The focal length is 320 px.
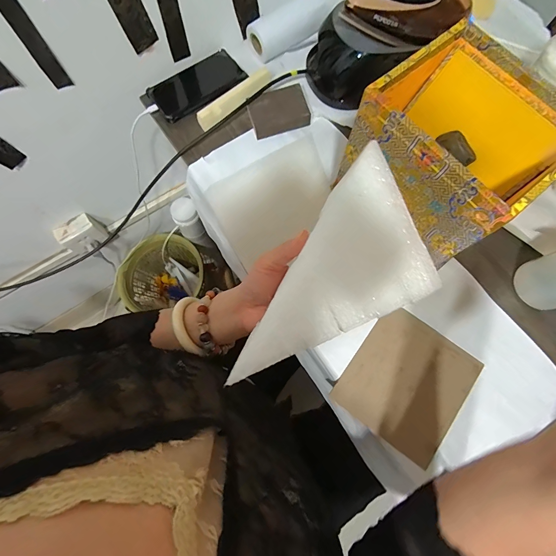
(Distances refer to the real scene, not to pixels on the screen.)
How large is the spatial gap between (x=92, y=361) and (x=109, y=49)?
1.694ft

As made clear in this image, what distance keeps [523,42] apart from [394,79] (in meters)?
0.509

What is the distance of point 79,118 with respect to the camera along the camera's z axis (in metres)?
0.562

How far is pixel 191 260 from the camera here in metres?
1.108

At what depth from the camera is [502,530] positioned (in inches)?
8.51

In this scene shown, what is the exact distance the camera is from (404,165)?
0.333m

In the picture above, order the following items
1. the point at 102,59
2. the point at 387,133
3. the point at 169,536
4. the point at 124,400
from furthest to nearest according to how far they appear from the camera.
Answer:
the point at 102,59 → the point at 387,133 → the point at 124,400 → the point at 169,536

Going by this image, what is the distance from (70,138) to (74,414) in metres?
0.561

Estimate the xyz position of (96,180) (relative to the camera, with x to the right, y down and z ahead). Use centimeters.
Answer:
(-38.5, -20.7, 66.9)

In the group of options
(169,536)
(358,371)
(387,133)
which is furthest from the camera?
(358,371)

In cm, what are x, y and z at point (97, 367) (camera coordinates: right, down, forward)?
(-14.6, 7.2, 25.5)

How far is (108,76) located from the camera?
0.537 meters

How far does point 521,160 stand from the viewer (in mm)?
337

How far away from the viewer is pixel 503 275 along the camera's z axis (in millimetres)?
487

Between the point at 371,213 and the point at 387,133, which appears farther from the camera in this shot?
the point at 387,133

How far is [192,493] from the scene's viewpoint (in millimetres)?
213

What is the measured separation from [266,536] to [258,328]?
0.157 meters

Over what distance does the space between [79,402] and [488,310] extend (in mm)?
532

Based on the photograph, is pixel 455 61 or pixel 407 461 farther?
pixel 407 461

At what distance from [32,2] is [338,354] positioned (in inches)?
25.10

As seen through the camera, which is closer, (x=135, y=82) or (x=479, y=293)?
(x=479, y=293)

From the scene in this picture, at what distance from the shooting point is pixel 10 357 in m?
0.227

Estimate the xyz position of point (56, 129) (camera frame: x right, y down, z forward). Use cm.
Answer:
(-39.3, -26.3, 56.1)
